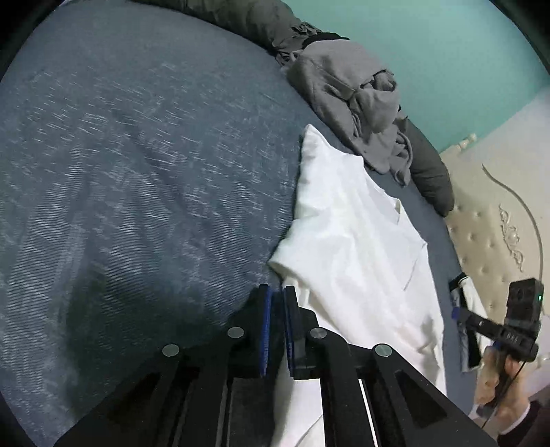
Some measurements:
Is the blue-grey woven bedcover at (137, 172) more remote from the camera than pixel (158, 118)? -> No
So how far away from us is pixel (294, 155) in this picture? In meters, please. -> 0.231 meters
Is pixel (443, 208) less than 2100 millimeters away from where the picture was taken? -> Yes
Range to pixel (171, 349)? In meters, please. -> 0.064 meters
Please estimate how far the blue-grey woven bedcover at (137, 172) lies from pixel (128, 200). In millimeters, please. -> 21 millimeters
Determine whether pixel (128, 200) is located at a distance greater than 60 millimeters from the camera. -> Yes
